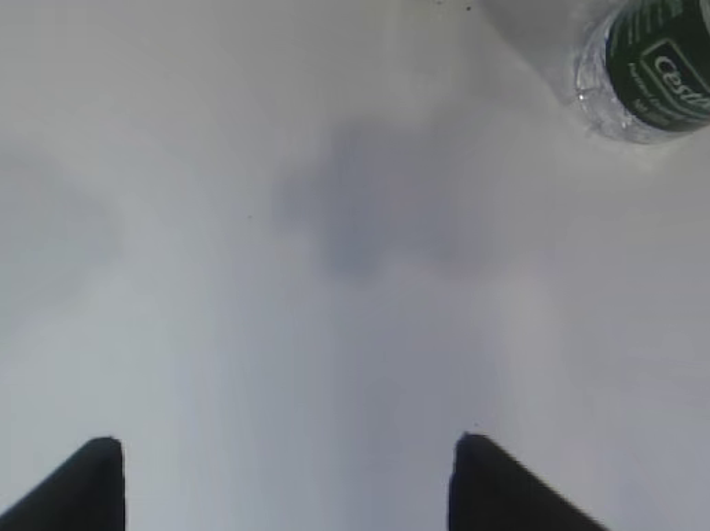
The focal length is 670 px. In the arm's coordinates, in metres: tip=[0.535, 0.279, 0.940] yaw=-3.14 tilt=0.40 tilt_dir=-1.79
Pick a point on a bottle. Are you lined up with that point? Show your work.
Bottle: at (646, 62)
Spot straight below the gripper: (246, 389)
Error right in the picture ≈ 0.141 m
Error up in the picture ≈ 0.124 m
Picture right, in the arm's axes = (cos(yaw), sin(yaw)) = (cos(-3.14), sin(-3.14)) = (-1.000, -0.002)
Picture up, in the arm's axes = (-sin(yaw), cos(yaw)) = (0.002, -1.000)
Move = error right × picture right + error up × picture up = 0.141 × (-1.000, -0.002) + 0.124 × (0.002, -1.000) = (-0.141, -0.124) m
New position = tip + move = (0.535, 0.279) + (-0.141, -0.124) = (0.394, 0.155) m
Length of the move = √((-0.141)² + (-0.124)²) = 0.188 m
Lined up (within 0.02 m)? 0.188 ≥ 0.02, so no
